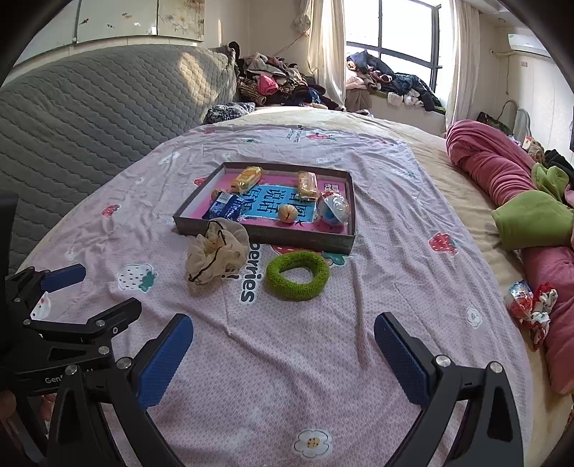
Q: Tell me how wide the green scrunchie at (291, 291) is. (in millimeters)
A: 76 millimeters
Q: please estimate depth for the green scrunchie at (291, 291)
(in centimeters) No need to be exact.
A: 25 centimeters
